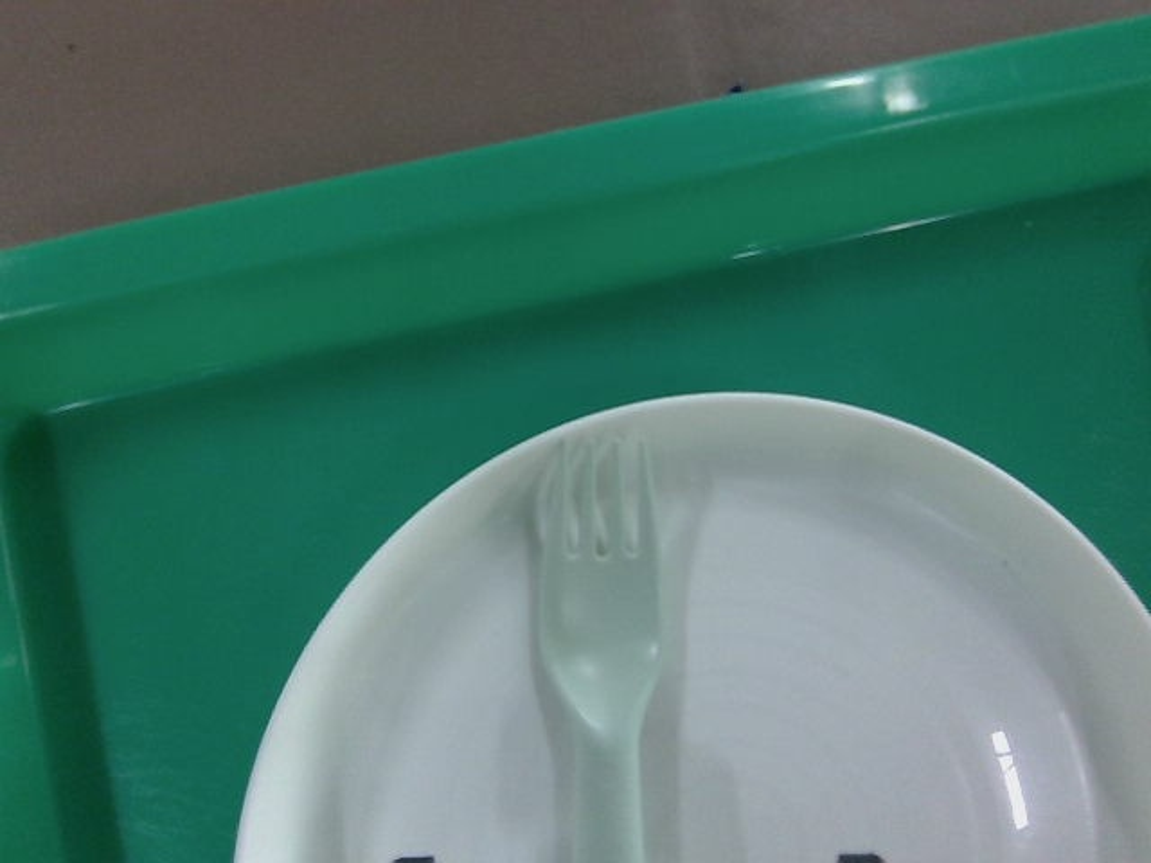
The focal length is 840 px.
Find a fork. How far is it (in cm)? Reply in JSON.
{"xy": [597, 630], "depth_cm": 16.6}
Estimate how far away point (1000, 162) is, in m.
0.172
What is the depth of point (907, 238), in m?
0.186
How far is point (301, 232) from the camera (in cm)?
14.9
